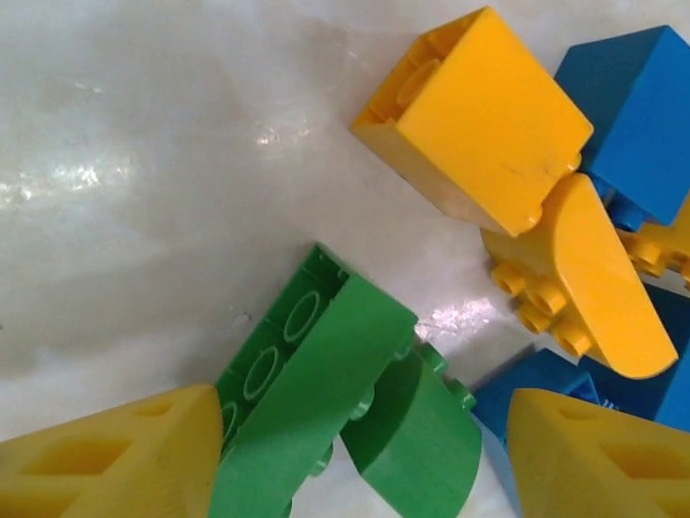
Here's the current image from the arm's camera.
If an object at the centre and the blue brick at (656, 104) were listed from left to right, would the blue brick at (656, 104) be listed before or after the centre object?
after
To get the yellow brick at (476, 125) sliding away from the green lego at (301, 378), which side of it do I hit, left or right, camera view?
left
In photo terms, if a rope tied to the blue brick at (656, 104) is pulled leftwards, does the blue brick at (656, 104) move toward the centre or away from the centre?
toward the centre
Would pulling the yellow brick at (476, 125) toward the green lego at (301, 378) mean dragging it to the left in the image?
yes
